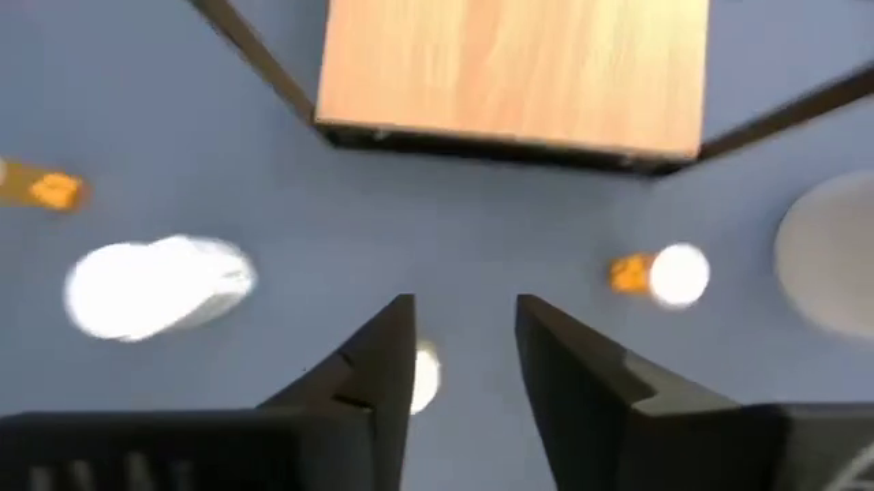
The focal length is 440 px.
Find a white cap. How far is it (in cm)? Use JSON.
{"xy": [680, 266], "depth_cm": 19.6}
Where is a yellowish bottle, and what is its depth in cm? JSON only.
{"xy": [34, 186], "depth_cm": 24.8}
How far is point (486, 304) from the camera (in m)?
0.259
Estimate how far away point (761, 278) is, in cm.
25.5
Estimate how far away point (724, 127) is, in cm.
26.0
